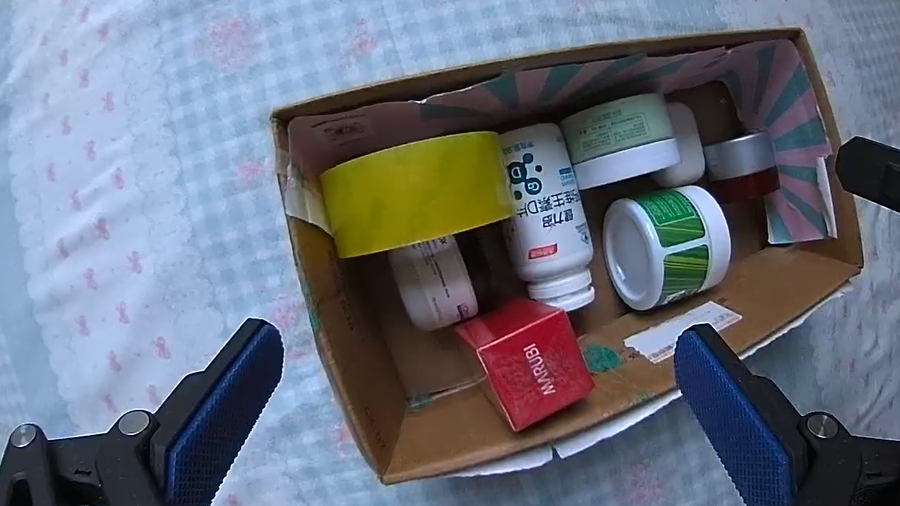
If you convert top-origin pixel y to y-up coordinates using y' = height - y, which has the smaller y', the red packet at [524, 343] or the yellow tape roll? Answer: the red packet
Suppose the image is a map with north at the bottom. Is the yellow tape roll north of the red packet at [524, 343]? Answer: no
